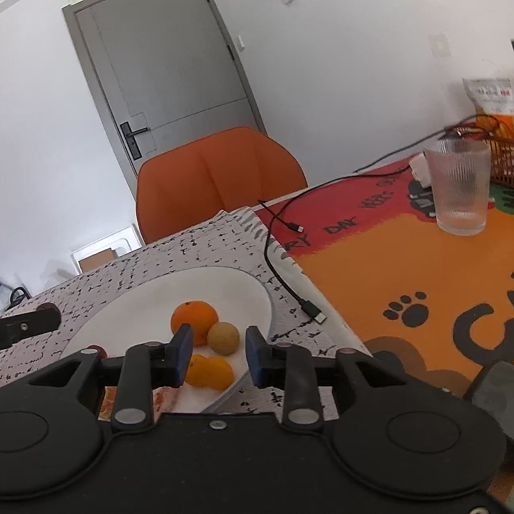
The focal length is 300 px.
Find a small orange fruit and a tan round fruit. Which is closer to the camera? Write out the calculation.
Small orange fruit: at (212, 371), depth ~ 20.2 cm
Tan round fruit: at (223, 337), depth ~ 22.4 cm
Compare the depths: 20.2 < 22.4
Closer: small orange fruit
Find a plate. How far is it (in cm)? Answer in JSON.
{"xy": [138, 312], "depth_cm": 30.8}
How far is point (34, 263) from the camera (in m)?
1.720
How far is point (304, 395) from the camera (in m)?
0.065
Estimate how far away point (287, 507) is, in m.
0.033
